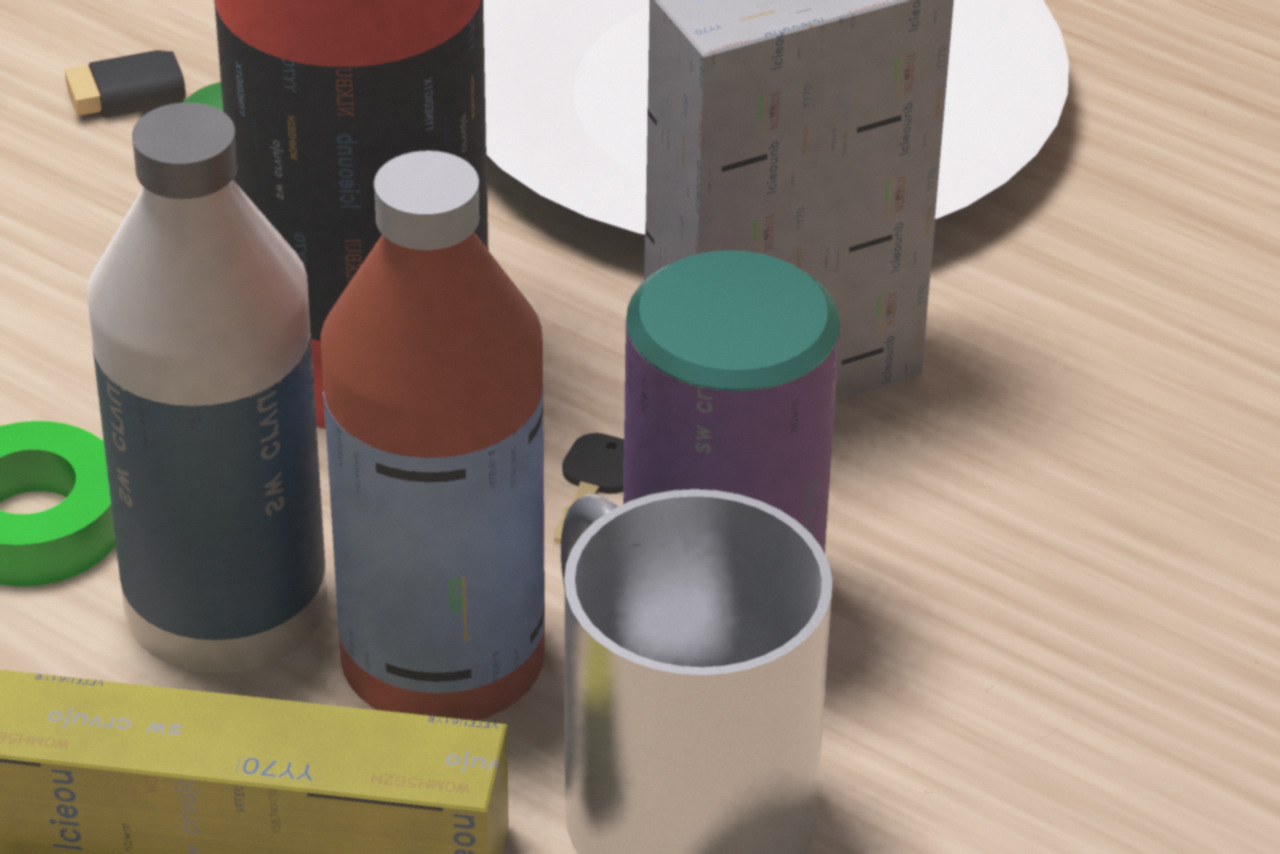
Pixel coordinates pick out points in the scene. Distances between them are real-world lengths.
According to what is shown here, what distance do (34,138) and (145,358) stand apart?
12.73 inches

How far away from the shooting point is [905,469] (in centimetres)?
120.2

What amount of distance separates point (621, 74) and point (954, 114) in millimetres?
132

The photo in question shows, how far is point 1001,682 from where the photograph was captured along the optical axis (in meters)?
1.126

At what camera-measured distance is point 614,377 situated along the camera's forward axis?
1.237 meters

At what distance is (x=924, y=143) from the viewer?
46.01 inches

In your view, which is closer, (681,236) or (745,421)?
(745,421)

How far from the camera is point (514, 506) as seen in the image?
1.061 meters

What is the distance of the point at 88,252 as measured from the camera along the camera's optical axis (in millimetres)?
1287

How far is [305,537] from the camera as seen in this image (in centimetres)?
110.9

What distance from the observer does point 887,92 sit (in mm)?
1146

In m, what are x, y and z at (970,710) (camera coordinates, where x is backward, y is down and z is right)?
(-1.116, 0.091, 0.106)

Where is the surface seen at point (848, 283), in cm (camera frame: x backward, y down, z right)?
(-119.4, -4.9, 7.1)

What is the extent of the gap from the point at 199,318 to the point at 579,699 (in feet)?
0.522

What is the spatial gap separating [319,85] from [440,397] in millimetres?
146

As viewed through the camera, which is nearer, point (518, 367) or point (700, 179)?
point (518, 367)

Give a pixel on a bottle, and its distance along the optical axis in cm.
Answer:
[435, 457], 103.3 cm
